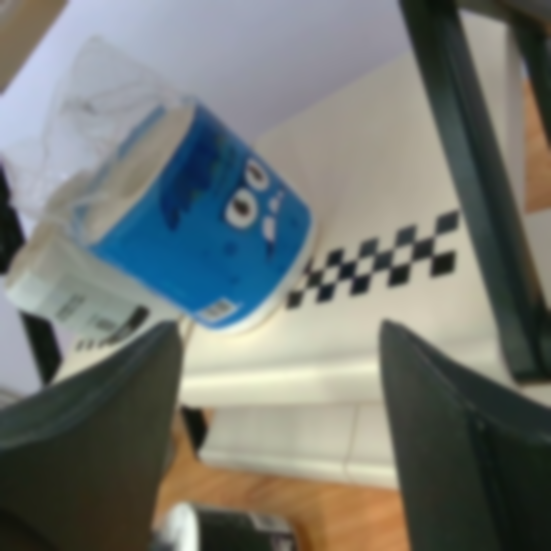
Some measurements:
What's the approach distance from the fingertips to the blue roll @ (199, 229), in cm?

approximately 10.2 cm

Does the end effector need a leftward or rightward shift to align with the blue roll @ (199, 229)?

left

